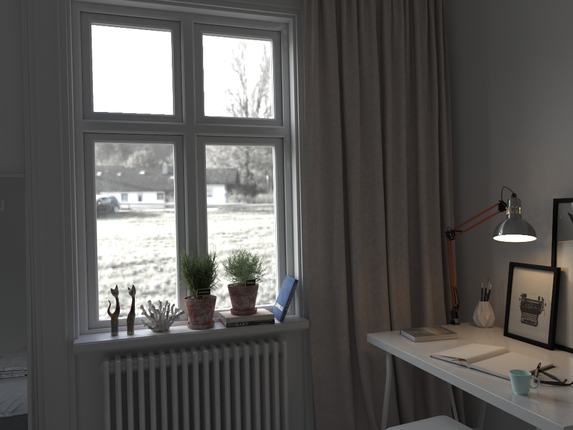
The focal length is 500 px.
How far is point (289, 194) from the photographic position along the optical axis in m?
2.60

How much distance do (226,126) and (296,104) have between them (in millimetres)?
372

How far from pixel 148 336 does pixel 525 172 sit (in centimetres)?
187

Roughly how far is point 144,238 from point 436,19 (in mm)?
1941

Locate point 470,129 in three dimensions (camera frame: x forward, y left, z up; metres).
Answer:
(2.62, -0.97, 0.44)

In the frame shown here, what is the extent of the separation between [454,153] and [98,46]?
1.92 meters

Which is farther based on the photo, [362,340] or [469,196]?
[469,196]

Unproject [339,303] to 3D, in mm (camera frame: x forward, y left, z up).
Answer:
(2454, -264, -444)

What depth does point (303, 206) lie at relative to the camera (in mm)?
2527

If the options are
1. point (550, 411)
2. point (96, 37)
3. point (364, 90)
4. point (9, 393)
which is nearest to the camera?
point (550, 411)

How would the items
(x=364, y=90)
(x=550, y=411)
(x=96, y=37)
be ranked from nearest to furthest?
(x=550, y=411), (x=96, y=37), (x=364, y=90)

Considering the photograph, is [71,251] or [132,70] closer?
[71,251]

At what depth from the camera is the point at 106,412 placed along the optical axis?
2.11 metres

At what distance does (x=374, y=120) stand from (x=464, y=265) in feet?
3.06

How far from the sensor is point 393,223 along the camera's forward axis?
101 inches

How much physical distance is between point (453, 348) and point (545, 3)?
1.53 meters

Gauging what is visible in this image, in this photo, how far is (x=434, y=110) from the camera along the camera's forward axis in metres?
2.67

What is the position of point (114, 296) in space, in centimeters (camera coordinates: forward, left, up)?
(225, 78, -38)

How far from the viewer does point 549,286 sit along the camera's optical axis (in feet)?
6.74

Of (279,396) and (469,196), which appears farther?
(469,196)

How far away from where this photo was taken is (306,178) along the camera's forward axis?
2.46 metres

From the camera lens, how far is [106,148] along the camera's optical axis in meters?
2.35

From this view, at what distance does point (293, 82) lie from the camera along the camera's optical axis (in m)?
2.54
